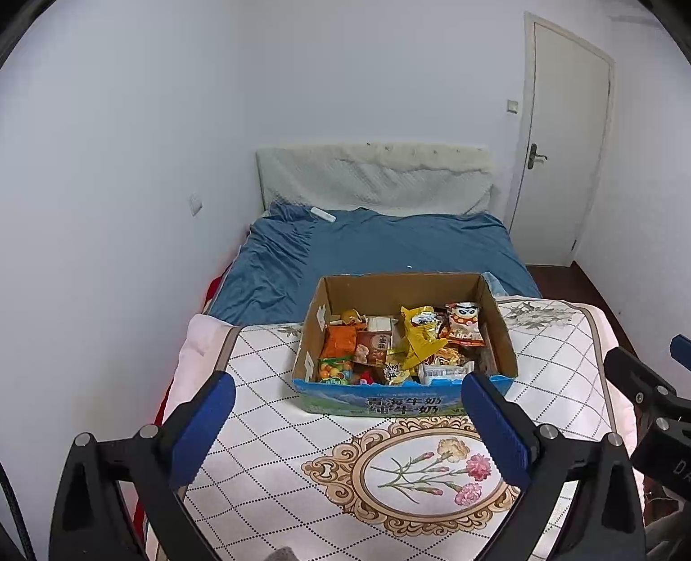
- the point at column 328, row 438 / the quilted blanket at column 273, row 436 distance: 8.9 centimetres
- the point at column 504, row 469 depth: 6.2 centimetres
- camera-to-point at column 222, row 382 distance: 9.7 centimetres
